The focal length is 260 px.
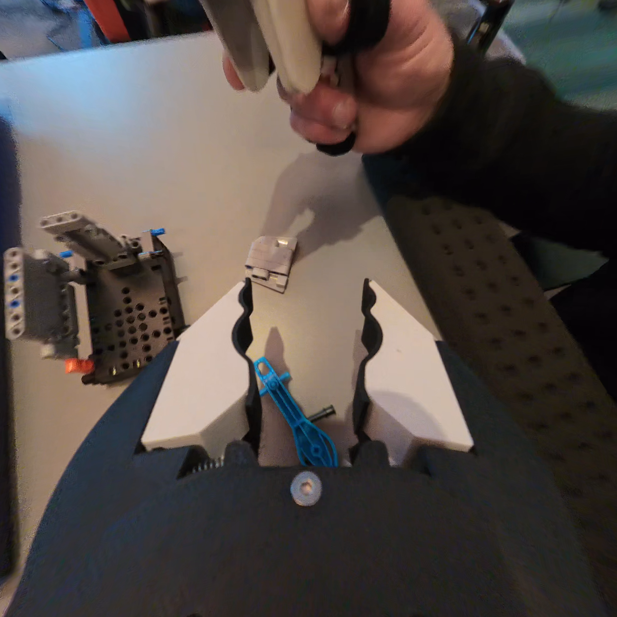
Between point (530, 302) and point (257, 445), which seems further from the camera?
point (530, 302)

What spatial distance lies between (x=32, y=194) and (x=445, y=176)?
0.382 meters

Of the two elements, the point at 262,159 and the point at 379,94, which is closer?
the point at 379,94

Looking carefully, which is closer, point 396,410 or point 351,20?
point 396,410

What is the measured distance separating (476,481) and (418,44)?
0.668 feet

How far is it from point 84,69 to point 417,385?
469 mm

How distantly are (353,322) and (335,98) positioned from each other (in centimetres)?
15.7

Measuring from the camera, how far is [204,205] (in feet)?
0.828

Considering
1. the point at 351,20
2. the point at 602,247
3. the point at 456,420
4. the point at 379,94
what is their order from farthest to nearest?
1. the point at 602,247
2. the point at 379,94
3. the point at 351,20
4. the point at 456,420

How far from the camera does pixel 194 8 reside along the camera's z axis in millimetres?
1428

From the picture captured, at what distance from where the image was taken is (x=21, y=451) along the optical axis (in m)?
0.183

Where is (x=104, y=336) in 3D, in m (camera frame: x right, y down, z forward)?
(-0.147, 0.020, 0.187)

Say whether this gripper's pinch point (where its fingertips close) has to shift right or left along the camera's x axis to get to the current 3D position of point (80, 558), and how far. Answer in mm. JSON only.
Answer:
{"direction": "left", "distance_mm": 39}

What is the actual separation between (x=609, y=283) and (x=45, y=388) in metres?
0.482

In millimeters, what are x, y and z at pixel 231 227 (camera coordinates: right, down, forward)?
(-73, -77, 247)

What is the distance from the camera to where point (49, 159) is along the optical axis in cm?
25.8

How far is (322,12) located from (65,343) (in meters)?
0.225

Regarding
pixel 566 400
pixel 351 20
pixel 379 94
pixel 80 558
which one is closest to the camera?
pixel 80 558

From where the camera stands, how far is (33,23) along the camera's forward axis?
4.449 ft

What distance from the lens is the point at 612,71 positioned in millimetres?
1503

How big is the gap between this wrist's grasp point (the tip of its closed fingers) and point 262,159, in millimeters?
193

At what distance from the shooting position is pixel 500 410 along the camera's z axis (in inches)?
2.65

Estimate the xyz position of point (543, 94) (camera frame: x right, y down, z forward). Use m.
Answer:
(0.179, -0.163, 0.197)

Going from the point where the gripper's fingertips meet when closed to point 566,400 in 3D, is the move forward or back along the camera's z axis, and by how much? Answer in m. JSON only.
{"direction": "forward", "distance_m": 0.043}

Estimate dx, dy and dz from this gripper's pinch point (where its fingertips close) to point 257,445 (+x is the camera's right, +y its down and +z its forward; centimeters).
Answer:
(-3.8, 11.7, 4.0)

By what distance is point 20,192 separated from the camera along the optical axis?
24.5 centimetres

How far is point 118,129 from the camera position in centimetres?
27.4
